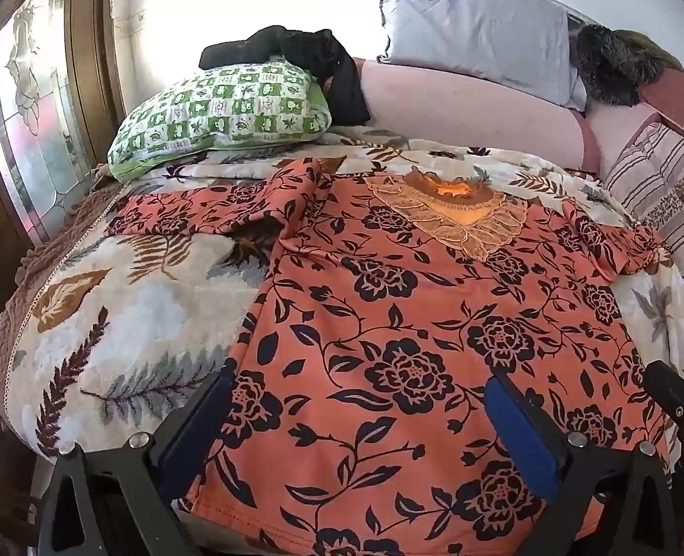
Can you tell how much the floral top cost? No, I can't tell its price from the photo.
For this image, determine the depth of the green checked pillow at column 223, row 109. 489 millimetres.
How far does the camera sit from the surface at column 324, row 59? 581 millimetres.
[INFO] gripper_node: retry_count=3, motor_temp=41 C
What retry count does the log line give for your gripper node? The log line gives a retry count of 3.
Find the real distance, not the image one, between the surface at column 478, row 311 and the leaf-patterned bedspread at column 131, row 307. 394 millimetres.
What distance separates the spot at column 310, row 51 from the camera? 568 millimetres.
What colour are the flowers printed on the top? Black or very dark
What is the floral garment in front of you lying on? It is lying on a pale bedspread or blanket with a leaf pattern.
